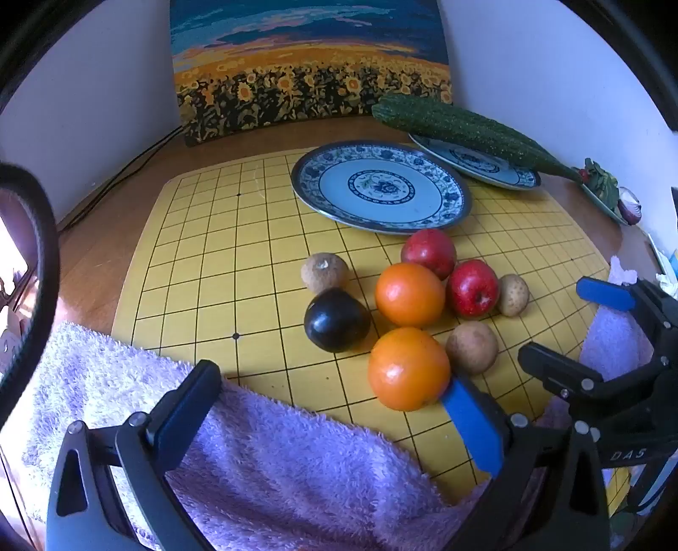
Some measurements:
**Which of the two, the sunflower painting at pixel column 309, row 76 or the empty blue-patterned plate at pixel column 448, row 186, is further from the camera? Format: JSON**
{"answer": "sunflower painting"}

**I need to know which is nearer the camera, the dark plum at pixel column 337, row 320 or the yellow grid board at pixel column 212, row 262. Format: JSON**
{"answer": "dark plum"}

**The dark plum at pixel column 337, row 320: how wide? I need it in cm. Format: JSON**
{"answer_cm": 2.8}

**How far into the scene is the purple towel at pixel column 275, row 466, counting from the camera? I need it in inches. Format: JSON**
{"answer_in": 3.3}

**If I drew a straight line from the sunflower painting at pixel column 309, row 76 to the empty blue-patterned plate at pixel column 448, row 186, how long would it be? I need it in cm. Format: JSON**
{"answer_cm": 29.2}

